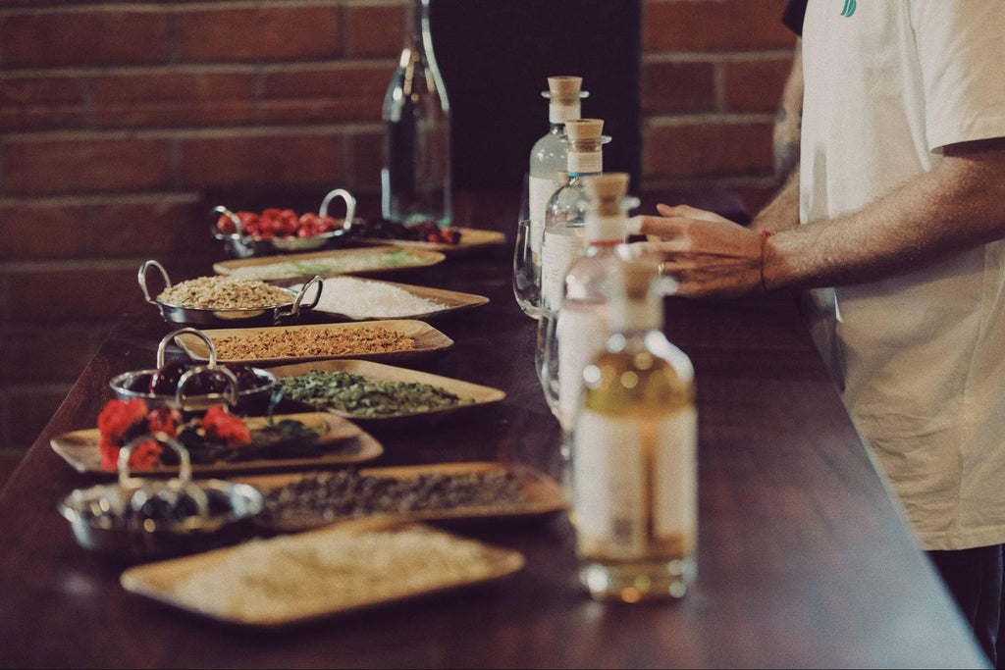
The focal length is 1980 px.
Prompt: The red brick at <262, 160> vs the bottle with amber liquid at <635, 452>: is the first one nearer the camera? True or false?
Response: False

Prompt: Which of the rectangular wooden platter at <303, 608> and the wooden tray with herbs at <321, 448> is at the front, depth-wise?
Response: The rectangular wooden platter

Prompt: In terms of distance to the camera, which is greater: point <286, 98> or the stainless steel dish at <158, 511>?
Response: Point <286, 98>

